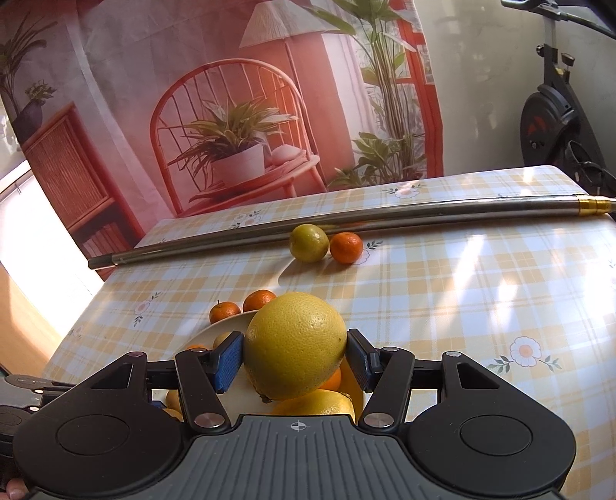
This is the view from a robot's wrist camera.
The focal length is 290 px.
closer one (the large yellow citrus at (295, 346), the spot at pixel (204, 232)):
The large yellow citrus at (295, 346)
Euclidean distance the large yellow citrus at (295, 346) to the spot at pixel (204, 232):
45.5 cm
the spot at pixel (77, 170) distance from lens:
54.0 cm
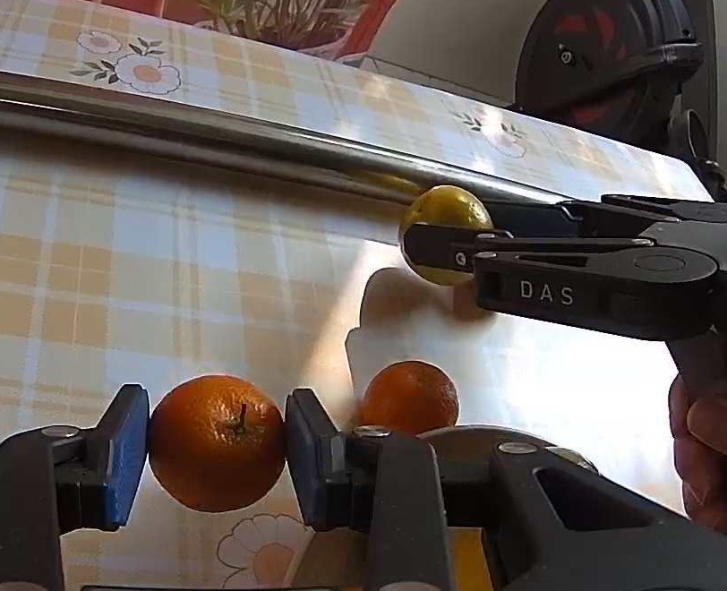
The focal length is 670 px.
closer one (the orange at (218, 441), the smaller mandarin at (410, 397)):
The orange
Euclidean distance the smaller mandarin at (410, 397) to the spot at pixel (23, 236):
16.7 cm
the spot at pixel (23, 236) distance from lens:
24.6 cm
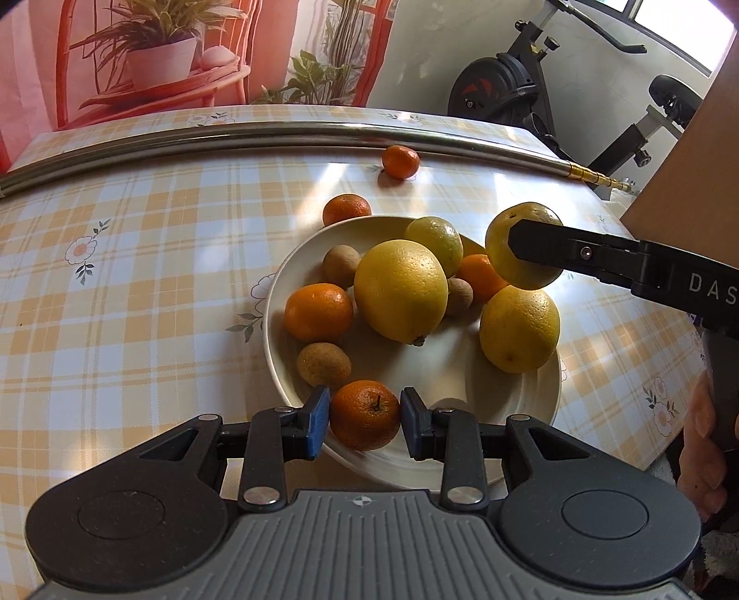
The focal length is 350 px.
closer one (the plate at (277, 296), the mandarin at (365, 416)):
The mandarin
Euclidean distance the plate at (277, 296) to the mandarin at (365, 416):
9.6 cm
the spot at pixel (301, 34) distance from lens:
60.4 cm
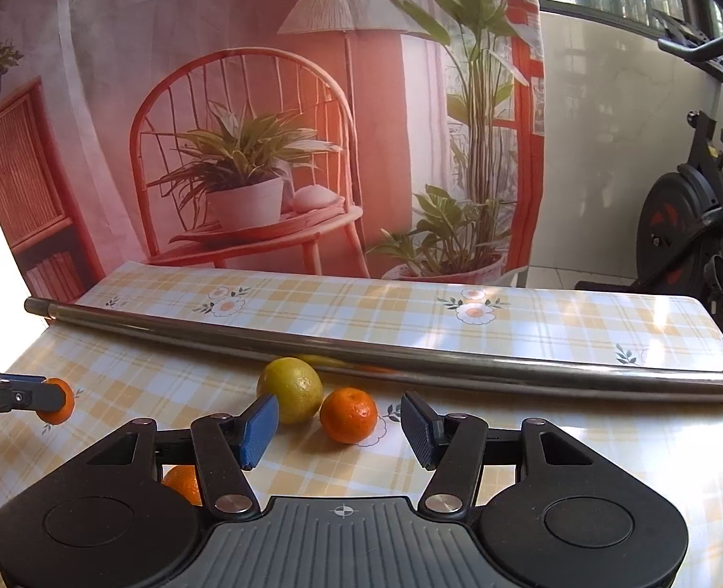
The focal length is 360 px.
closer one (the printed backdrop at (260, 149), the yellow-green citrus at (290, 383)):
The yellow-green citrus
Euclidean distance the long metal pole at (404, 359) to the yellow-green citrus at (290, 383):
8.3 cm
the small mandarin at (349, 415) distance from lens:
21.7 cm
